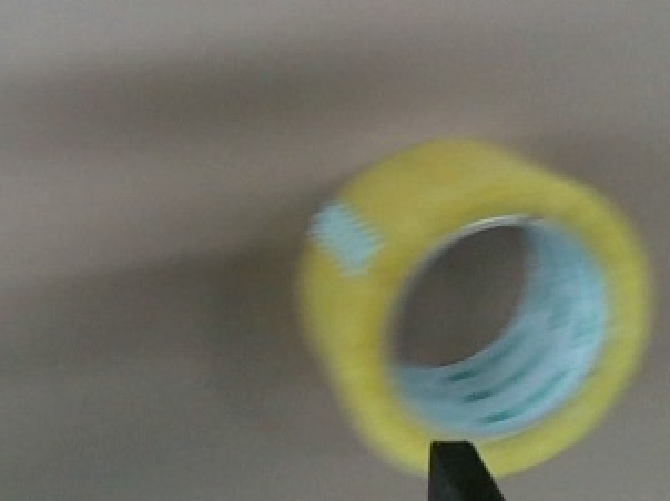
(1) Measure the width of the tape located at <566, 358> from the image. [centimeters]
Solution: 11.1 centimeters
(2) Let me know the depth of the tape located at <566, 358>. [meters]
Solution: 0.304 meters
